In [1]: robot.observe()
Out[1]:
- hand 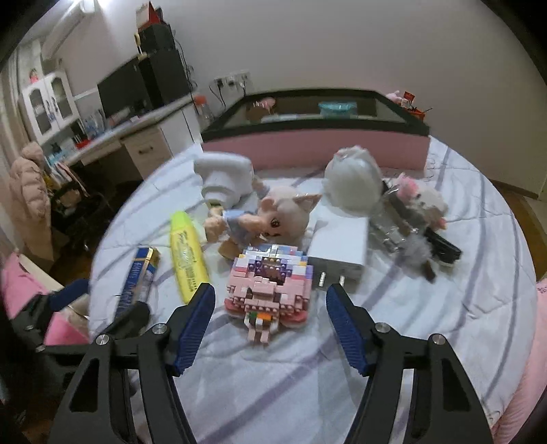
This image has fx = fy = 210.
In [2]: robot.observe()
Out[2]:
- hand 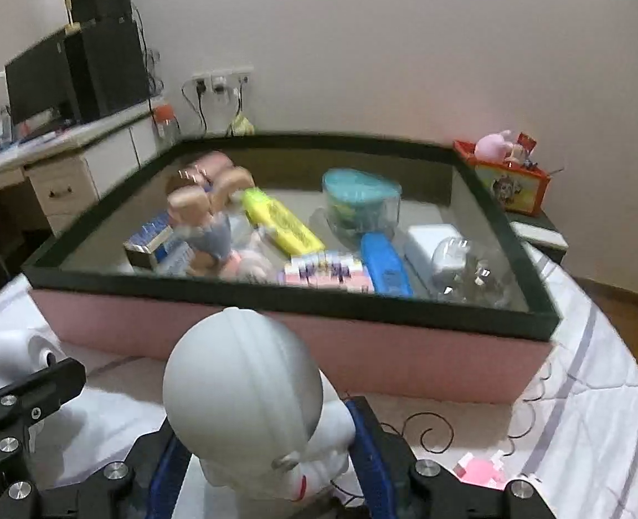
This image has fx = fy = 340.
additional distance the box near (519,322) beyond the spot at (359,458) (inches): 1.2
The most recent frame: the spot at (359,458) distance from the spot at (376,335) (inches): 2.0
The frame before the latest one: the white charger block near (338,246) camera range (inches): 5.2
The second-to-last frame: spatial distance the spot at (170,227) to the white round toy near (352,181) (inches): 6.8
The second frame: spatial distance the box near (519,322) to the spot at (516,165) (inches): 44.3
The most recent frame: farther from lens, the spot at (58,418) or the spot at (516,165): spot at (516,165)
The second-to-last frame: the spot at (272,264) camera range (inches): 4.8
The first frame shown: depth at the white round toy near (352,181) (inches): 5.7
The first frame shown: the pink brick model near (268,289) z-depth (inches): 4.3
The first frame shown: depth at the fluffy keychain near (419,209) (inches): 5.0
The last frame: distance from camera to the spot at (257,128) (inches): 49.3
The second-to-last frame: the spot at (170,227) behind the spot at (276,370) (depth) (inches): 3.9
